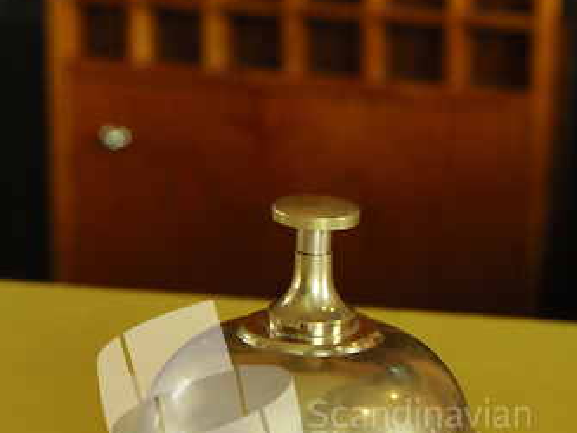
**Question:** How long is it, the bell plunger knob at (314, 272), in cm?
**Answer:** 3.5

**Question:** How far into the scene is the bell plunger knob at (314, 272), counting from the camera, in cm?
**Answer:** 48.3

